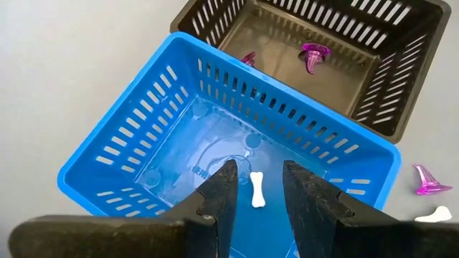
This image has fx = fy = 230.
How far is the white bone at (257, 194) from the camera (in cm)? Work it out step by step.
True size ~ 2.5 cm
Edges: (256, 172), (258, 207)
Size in pixels = sqrt((258 - 256)**2 + (207 - 172)**2) = 35 px
Distance = focal length * true size / size in pixels = 230 * 2.5 / 35 = 16.4 cm
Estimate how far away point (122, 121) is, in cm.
13.6
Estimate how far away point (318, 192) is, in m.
0.07
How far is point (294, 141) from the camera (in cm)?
16.9
